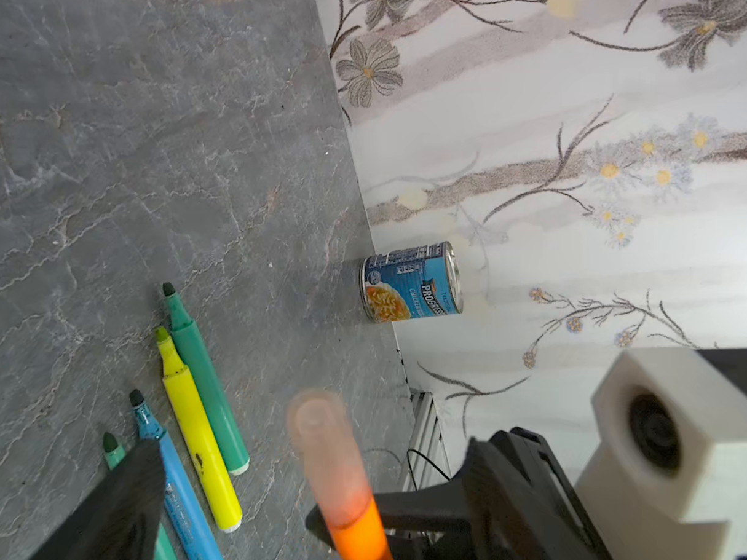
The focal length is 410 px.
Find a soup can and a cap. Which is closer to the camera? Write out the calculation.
Soup can: at (414, 280), depth ≈ 49.1 cm
Cap: at (320, 443), depth ≈ 10.3 cm
Compare the depths: 10.3 < 49.1
Closer to the camera: cap
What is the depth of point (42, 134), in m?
0.199
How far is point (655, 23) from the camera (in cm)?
51.4
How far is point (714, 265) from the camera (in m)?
0.531
